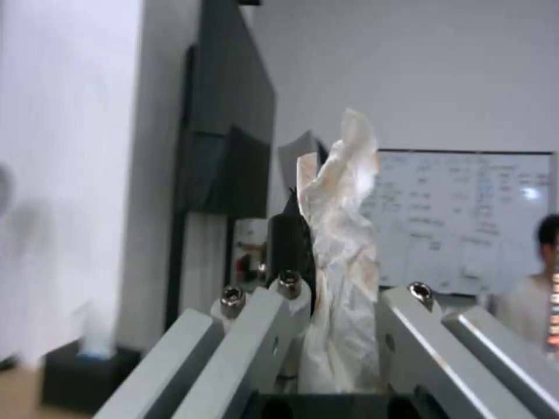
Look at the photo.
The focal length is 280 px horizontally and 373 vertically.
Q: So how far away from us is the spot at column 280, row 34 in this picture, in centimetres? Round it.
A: 292 centimetres
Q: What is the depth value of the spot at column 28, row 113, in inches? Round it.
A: 35 inches
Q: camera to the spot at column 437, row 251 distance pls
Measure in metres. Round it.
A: 2.64 metres
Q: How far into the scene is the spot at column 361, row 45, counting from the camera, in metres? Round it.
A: 2.76 metres
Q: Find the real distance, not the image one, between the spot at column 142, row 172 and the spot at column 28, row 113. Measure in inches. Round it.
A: 15 inches
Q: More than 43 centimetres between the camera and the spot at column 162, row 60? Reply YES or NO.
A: YES
